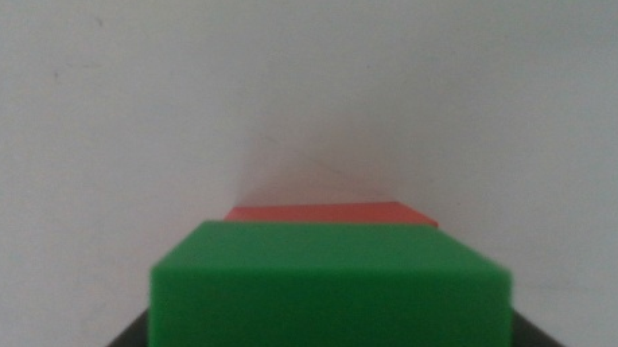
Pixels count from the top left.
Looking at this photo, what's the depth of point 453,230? 17.6 cm
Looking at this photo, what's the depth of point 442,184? 17.6 cm
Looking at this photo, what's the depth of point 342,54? 17.4 cm
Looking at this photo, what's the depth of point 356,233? 11.8 cm
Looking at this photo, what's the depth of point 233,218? 17.1 cm
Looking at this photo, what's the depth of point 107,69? 17.4 cm
